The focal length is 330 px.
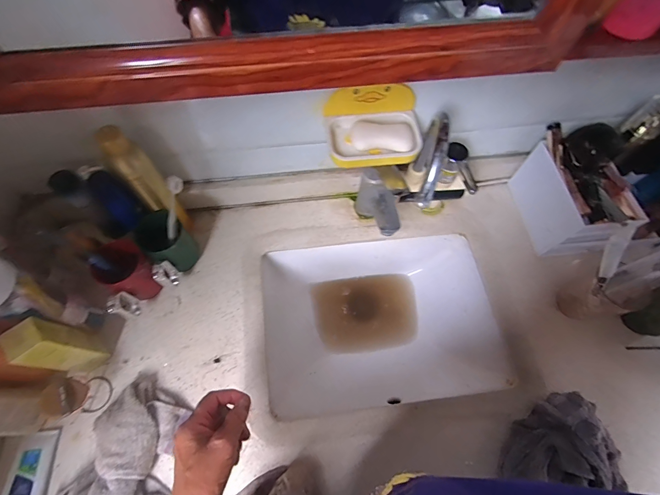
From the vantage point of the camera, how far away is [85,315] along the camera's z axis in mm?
494

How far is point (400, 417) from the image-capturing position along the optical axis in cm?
49.5

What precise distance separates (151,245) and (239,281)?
15.6 centimetres

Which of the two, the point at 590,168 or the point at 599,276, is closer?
the point at 599,276

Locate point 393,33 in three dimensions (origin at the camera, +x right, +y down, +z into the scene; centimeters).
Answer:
(5.2, -17.7, 27.3)

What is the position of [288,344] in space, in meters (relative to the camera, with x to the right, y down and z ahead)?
(-0.083, 0.191, 0.636)

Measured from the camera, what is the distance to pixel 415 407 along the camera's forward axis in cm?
50.6

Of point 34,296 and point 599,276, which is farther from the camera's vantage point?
point 599,276

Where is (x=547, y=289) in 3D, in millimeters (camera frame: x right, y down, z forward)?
(389, 75, 590)

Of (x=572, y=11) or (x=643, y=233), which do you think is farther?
(x=643, y=233)

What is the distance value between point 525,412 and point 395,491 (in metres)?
0.322

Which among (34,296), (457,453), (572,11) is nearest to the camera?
(572,11)

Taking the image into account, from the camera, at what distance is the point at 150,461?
0.446 m

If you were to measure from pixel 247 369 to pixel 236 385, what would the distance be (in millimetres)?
27

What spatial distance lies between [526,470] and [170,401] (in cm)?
51.4

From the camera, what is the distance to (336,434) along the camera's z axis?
1.588 feet

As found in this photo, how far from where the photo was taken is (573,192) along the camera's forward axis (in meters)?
0.540

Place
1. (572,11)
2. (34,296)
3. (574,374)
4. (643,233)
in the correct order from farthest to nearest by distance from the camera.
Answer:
(643,233) → (574,374) → (34,296) → (572,11)

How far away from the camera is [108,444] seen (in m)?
0.432

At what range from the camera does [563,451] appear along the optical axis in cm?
44.0

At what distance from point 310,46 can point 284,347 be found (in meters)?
0.516

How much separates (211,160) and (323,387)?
0.466 meters

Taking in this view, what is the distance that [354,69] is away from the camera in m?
0.294
